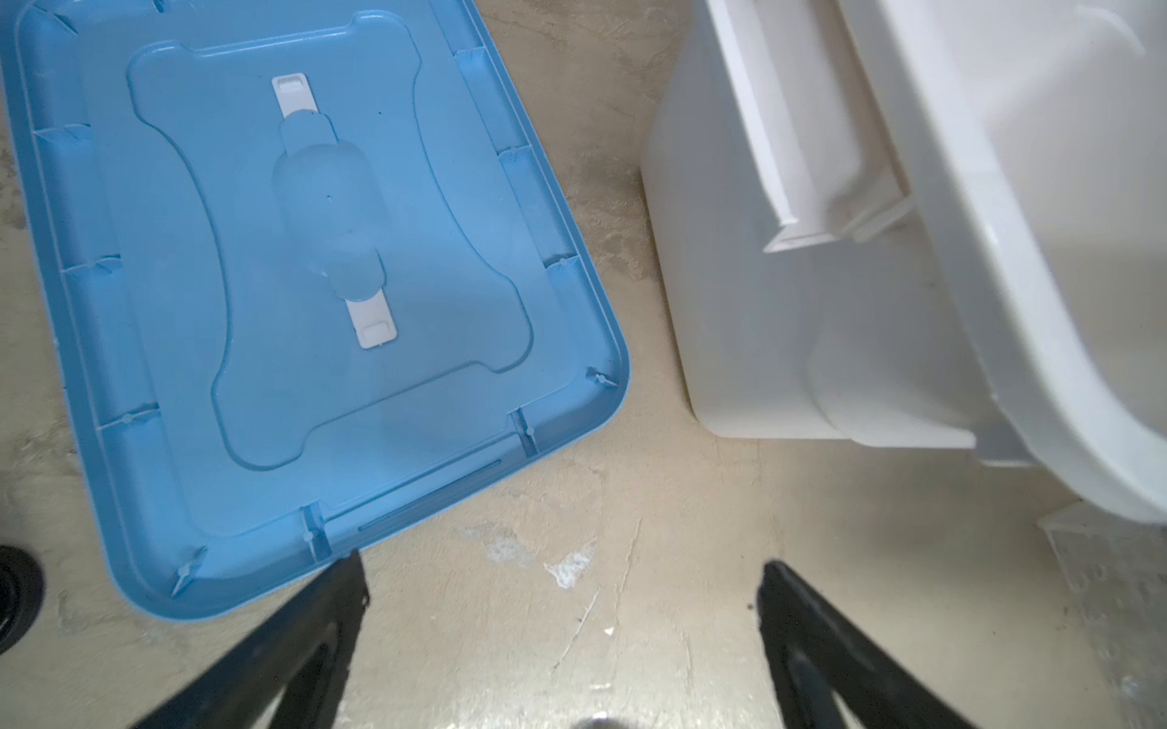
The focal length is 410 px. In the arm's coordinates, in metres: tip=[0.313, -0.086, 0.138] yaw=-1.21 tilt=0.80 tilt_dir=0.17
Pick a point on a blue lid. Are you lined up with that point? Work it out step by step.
Blue lid: at (338, 330)
Spot straight below the gripper: (510, 537)
Error right in the image ≈ -0.093 m
Error up in the image ≈ 0.096 m
Image right, in the arm's axes = (cos(yaw), sin(yaw)) = (cos(-1.21), sin(-1.21)) = (0.353, -0.936)
Image up, in the arm's axes = (-sin(yaw), cos(yaw)) = (0.936, 0.353)
Move = error right × image right + error up × image up = -0.093 × (0.353, -0.936) + 0.096 × (0.936, 0.353) = (0.057, 0.121) m
New position = tip + move = (0.313, -0.086) + (0.057, 0.121) = (0.370, 0.035) m
Distance to move = √(0.057² + 0.121²) = 0.134 m
Lined up (within 0.02 m)? 0.134 ≥ 0.02, so no
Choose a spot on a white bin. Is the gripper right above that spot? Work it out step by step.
White bin: at (954, 132)
Spot straight below the gripper: (510, 537)
Error right in the image ≈ 0.071 m
Error up in the image ≈ 0.084 m
Image right, in the arm's axes = (cos(yaw), sin(yaw)) = (cos(-1.21), sin(-1.21)) = (0.353, -0.936)
Image up, in the arm's axes = (-sin(yaw), cos(yaw)) = (0.936, 0.353)
Move = error right × image right + error up × image up = 0.071 × (0.353, -0.936) + 0.084 × (0.936, 0.353) = (0.104, -0.037) m
New position = tip + move = (0.313, -0.086) + (0.104, -0.037) = (0.417, -0.123) m
Distance to move = √(0.104² + (-0.037)²) = 0.110 m
Lined up (within 0.02 m)? 0.110 ≥ 0.02, so no
